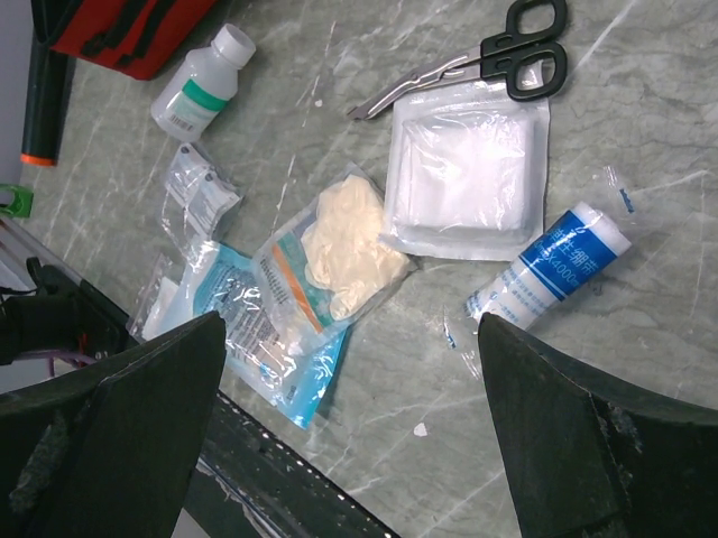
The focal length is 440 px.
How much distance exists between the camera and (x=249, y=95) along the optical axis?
0.374 meters

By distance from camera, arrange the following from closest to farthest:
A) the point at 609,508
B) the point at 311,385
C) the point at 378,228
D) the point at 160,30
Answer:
the point at 609,508
the point at 378,228
the point at 311,385
the point at 160,30

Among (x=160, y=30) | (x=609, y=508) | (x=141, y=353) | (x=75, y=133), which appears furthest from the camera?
(x=75, y=133)

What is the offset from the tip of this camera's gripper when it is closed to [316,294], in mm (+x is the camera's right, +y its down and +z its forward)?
(-31, 1, 170)

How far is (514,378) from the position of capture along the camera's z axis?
0.112 meters

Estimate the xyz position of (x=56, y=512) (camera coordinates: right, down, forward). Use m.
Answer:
(-0.050, 0.040, 0.070)

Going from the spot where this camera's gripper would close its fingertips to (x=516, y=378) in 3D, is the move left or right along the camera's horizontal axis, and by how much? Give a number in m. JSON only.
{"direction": "right", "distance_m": 0.043}

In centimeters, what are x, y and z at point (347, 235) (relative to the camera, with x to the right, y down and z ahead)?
(-1.4, -2.1, 30.4)

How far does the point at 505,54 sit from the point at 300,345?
0.232 m

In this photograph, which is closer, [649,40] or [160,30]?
[649,40]

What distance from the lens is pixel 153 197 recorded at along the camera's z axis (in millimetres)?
447

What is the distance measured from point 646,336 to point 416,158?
15.5 centimetres

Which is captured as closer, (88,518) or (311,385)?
(88,518)

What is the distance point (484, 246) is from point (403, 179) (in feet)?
0.208

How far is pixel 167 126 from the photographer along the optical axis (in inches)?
14.59

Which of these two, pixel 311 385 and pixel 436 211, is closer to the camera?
pixel 436 211

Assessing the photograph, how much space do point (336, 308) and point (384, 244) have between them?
0.061 metres

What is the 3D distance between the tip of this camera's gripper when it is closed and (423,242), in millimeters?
127

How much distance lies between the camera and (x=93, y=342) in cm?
48.6

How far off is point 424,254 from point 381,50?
149 millimetres

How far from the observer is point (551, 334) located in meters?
0.240

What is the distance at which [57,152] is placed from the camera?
22.18 inches

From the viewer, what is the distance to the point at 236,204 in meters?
0.368

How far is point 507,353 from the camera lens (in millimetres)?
118

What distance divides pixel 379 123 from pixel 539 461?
25.3 centimetres

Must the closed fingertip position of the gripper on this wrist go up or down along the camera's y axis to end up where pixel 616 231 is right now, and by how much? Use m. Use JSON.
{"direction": "up", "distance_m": 0.035}

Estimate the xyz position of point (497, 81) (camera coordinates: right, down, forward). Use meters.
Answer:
(0.077, -0.109, 0.259)
